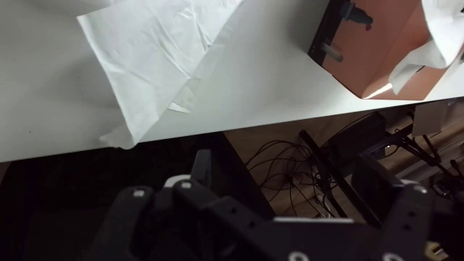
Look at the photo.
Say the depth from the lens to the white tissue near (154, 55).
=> Approx. 12.7 inches.
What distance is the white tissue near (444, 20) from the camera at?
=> Approx. 10.4 inches.
